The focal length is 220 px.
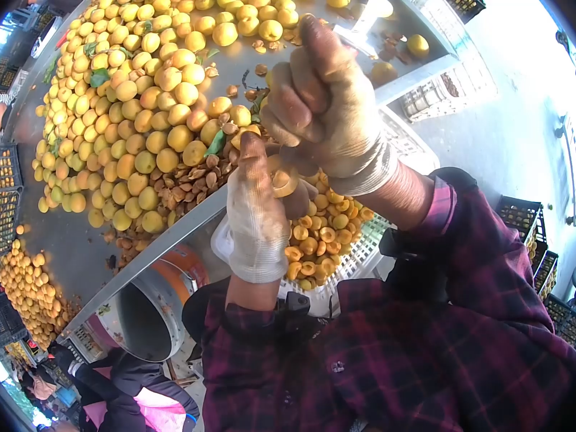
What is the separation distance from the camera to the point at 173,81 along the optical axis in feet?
0.93

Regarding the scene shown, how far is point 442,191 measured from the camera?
0.17 meters

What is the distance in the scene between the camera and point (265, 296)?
0.22 metres

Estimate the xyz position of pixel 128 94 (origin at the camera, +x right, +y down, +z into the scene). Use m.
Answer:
(-0.297, -0.227, 0.286)

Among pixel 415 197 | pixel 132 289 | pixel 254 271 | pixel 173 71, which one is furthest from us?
pixel 132 289

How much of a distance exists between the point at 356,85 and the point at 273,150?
0.11 metres

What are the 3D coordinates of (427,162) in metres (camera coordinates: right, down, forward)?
(0.365, -0.138, 0.478)

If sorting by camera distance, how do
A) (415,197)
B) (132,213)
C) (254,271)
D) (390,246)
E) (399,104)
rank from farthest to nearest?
1. (399,104)
2. (132,213)
3. (390,246)
4. (254,271)
5. (415,197)

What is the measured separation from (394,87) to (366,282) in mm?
362

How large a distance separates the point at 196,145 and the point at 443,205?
323 millimetres

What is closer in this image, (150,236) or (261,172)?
(261,172)

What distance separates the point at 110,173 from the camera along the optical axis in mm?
314

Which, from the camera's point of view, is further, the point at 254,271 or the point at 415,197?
the point at 254,271

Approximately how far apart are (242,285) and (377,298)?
0.881ft

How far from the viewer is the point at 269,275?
0.20 metres

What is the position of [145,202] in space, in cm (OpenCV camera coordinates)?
(-24.2, -2.2, 32.0)

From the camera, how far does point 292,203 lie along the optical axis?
217 millimetres

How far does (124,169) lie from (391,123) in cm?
58.8

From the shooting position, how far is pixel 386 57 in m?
0.31

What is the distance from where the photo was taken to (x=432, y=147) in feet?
2.34

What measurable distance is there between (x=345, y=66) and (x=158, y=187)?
13.16 inches

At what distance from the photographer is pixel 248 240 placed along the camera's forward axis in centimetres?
19.0

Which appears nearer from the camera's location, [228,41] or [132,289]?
[228,41]
